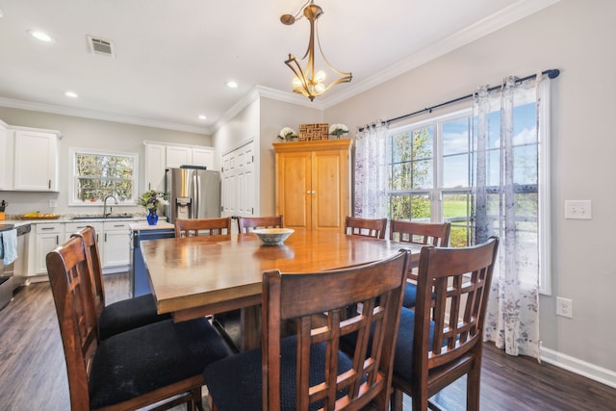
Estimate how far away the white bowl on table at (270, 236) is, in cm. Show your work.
Edges: (252, 231), (294, 231)
True size ≈ 24.9 cm
Apparent size = 294 − 252 = 42 px
Focal length ≈ 270 px
Distance = focal length × true size ÷ apparent size = 270 × 24.9 ÷ 42 = 160.1 cm
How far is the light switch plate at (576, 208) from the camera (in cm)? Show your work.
Edges: (564, 210), (591, 210)
True size ≈ 18.8 cm
Apparent size = 591 − 564 = 27 px
Distance = focal length × true size ÷ apparent size = 270 × 18.8 ÷ 27 = 188.0 cm
